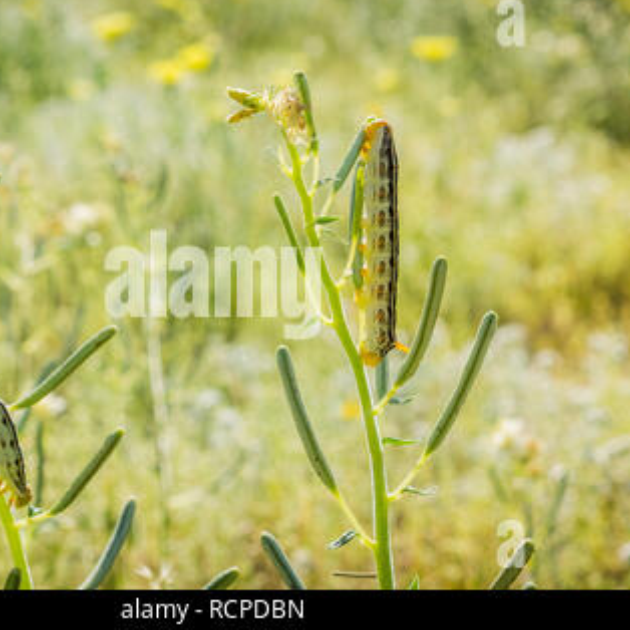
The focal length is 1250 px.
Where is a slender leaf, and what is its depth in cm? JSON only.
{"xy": [303, 420], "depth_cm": 34.9}
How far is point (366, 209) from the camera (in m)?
0.352
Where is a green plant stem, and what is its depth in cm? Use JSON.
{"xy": [362, 388], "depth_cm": 33.8}
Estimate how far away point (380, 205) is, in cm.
34.7
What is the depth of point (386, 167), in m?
0.345
